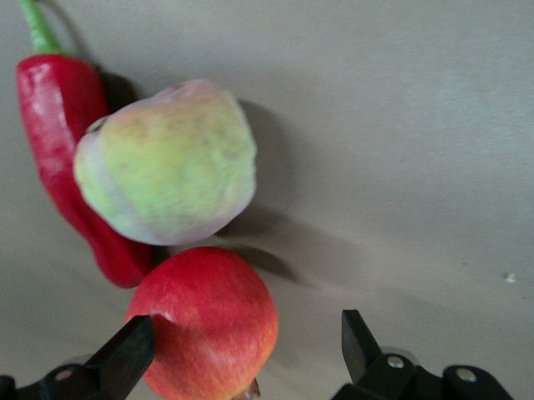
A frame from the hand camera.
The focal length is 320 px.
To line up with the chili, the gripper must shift left.
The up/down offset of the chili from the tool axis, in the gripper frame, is 10.8 centimeters up.
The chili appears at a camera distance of 14.8 centimeters.
